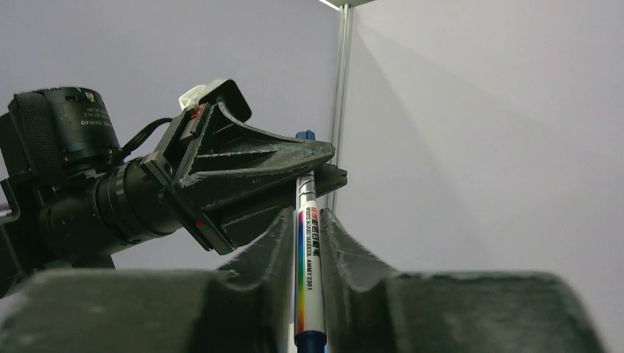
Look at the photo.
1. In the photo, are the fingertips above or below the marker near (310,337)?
above
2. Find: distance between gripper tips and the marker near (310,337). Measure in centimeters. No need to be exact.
6
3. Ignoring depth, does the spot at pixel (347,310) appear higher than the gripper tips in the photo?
no
